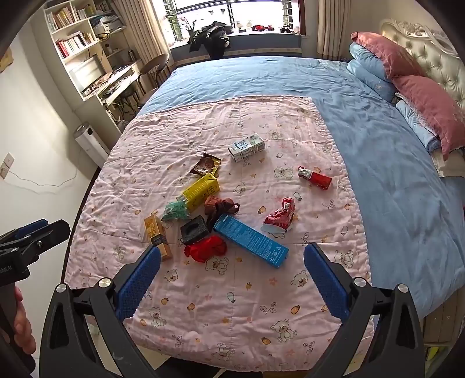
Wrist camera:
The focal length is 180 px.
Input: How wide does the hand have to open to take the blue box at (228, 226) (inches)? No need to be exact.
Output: Side to side, the width of the blue box at (228, 226) is about 2 inches.
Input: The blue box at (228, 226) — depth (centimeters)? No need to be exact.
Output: The range from the camera to the blue box at (228, 226) is 41 centimeters.
